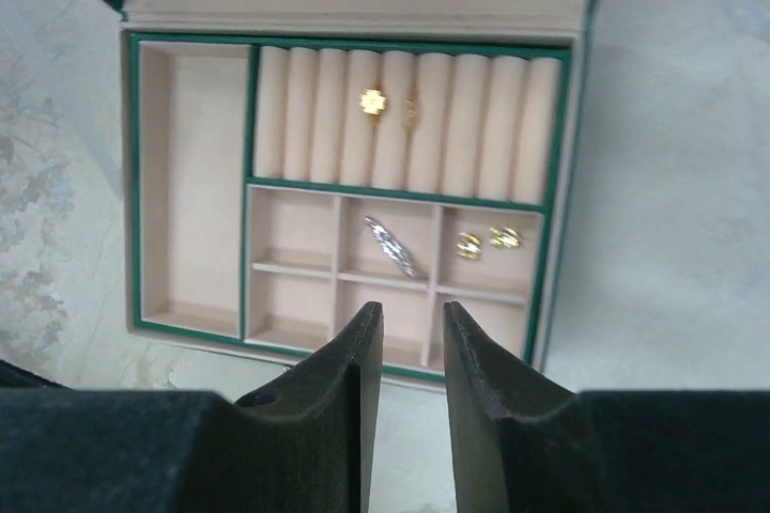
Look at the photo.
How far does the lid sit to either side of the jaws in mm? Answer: 62 mm to the right.
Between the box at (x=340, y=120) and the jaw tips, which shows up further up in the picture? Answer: The box at (x=340, y=120).
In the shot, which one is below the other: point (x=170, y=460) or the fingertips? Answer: Point (x=170, y=460).
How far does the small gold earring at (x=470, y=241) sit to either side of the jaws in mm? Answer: 27 mm to the right.
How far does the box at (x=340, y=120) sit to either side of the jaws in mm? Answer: 35 mm to the left.
